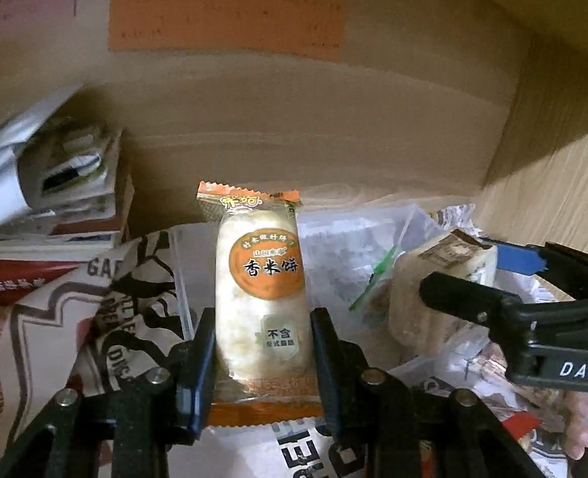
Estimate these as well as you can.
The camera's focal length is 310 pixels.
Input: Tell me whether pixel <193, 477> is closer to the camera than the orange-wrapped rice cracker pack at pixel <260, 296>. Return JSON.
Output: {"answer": false}
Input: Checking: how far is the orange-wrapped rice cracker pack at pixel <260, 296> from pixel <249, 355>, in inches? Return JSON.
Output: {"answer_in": 0.8}
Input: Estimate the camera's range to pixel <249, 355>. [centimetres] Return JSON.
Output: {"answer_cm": 10.0}
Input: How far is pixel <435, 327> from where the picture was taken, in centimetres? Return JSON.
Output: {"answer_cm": 16.2}
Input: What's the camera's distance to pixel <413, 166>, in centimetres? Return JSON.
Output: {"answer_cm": 38.3}
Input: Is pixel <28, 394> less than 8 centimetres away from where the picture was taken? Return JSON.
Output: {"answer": false}
